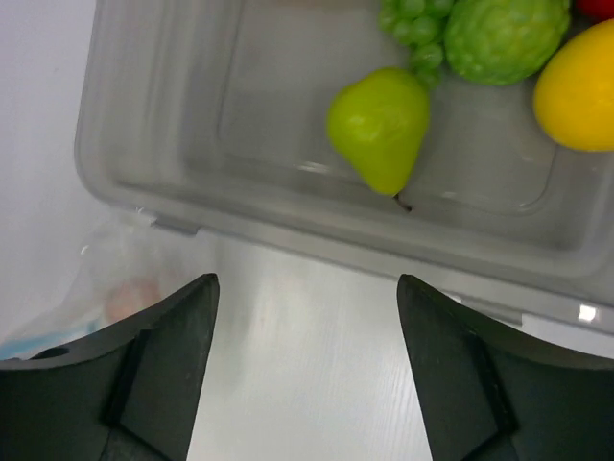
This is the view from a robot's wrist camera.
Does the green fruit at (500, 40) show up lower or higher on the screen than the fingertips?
The green fruit at (500, 40) is higher in the image.
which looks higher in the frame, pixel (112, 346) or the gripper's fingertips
In the frame, the gripper's fingertips appear higher than pixel (112, 346).
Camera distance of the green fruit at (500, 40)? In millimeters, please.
Depth: 232mm.
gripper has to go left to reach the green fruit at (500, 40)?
Nope
